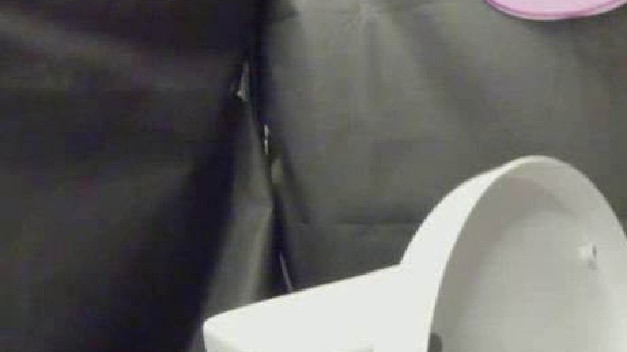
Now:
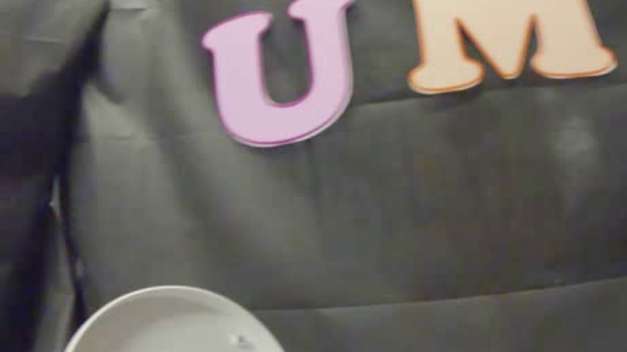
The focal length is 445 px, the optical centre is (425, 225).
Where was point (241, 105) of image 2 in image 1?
out of view
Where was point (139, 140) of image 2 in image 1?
[364, 13]
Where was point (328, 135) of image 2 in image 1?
[626, 10]
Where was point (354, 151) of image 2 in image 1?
out of view
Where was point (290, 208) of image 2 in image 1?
[588, 94]
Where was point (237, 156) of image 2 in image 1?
[510, 32]
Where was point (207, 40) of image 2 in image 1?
out of view
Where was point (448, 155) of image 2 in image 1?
out of view
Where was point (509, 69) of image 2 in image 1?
out of view
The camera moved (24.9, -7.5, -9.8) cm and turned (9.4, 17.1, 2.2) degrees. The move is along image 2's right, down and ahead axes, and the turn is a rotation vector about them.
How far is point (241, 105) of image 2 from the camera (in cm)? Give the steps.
In image 1: out of view, so can't triangulate
Depth ≈ 69.0 cm
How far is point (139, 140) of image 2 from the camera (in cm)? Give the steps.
In image 1: (364, 13)
Lens distortion: too large to triangulate
Depth ≈ 69.9 cm
